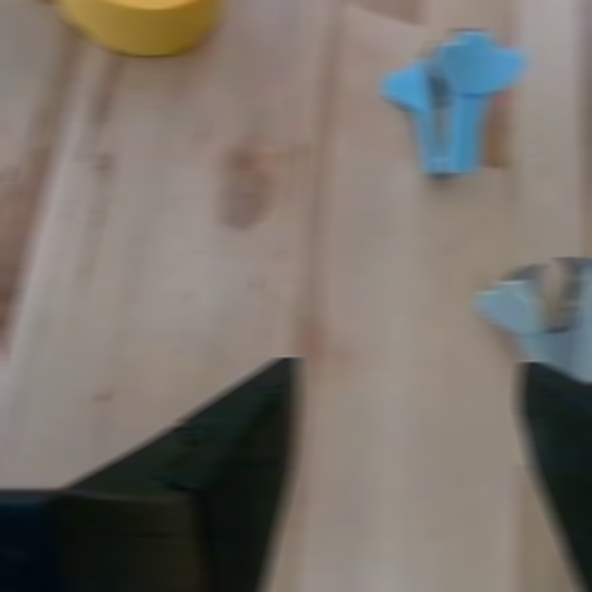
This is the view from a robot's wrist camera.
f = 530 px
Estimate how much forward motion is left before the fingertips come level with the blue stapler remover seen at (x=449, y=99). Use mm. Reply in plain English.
Only counting the approach direction, the blue stapler remover seen at (x=449, y=99) is forward of the fingertip plane by 120 millimeters.
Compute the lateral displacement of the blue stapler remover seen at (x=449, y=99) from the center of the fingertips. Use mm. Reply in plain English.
With respect to the gripper tips, the lateral displacement of the blue stapler remover seen at (x=449, y=99) is 23 millimeters right.
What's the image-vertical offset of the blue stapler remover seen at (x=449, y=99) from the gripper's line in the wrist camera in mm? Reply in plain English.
In the gripper frame, the vertical correction needed to align with the blue stapler remover seen at (x=449, y=99) is 58 millimeters up.
